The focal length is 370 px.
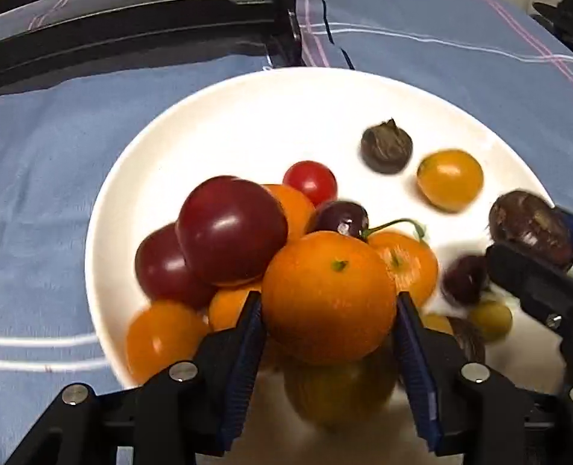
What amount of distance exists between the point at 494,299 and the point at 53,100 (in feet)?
1.142

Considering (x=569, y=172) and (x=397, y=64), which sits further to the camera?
(x=397, y=64)

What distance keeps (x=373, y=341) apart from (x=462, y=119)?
19.0 centimetres

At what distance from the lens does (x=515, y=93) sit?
1.031 feet

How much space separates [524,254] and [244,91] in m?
0.191

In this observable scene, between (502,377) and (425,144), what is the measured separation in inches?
7.70

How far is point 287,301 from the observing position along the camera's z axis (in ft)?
0.341

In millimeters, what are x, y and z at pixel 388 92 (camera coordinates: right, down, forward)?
(71, -98, 240)

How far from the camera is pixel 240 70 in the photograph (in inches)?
11.64

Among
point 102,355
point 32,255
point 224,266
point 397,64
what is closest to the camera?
point 224,266

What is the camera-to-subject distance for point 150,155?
0.640ft

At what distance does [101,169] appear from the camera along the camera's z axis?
8.85 inches

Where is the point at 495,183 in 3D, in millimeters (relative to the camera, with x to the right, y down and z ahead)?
(135, -31, 212)

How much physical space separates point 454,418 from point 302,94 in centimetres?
22.1

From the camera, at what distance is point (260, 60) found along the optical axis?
304mm

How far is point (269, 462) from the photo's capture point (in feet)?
0.381

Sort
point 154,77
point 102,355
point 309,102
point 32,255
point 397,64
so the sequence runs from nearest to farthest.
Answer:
point 102,355 < point 32,255 < point 309,102 < point 154,77 < point 397,64

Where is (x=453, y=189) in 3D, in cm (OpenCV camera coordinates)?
(9.3, -2.4, 19.2)

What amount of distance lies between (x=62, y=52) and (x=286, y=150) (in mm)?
215

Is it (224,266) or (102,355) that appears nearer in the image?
(224,266)

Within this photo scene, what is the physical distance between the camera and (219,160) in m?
0.218

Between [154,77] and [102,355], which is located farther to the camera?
[154,77]

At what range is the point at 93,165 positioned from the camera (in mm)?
226
